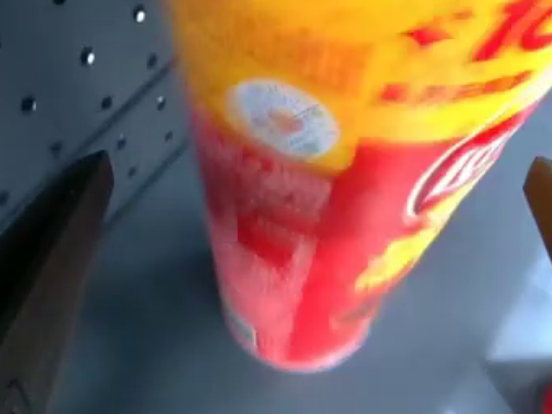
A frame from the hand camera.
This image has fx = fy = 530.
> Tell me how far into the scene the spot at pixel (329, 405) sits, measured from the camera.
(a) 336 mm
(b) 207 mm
b
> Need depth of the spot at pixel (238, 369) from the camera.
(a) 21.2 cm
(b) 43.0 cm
a
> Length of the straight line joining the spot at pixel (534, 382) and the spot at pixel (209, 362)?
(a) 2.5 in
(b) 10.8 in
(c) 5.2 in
c
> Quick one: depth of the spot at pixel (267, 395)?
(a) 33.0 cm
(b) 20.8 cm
b
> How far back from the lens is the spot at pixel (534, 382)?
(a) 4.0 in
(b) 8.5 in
b
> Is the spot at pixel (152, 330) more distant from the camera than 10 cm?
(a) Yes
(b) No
a
